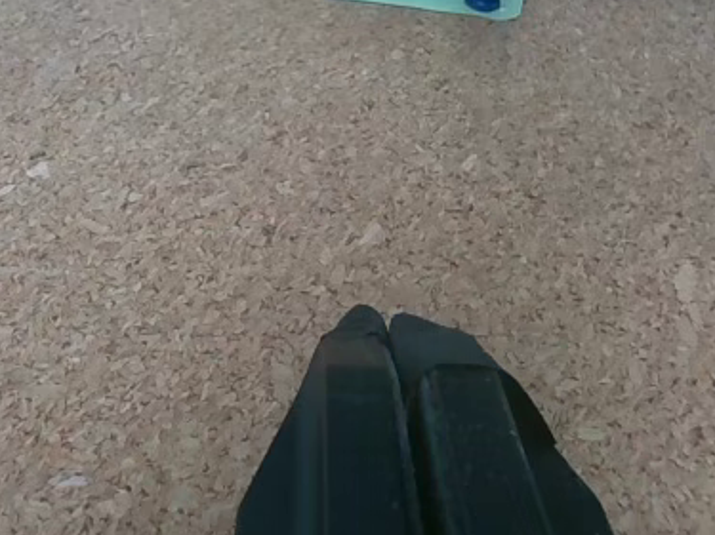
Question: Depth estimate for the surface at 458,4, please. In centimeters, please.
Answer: 17.1 cm.

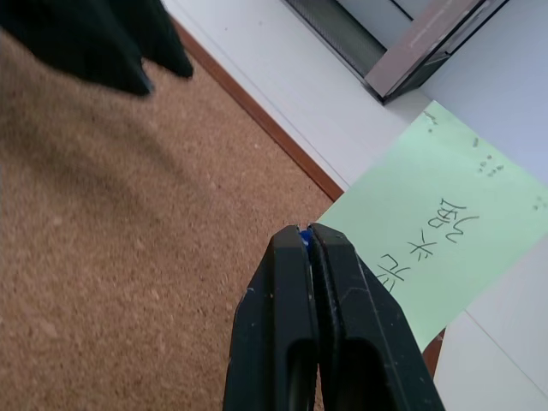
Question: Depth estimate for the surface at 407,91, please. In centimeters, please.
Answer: 50.7 cm.

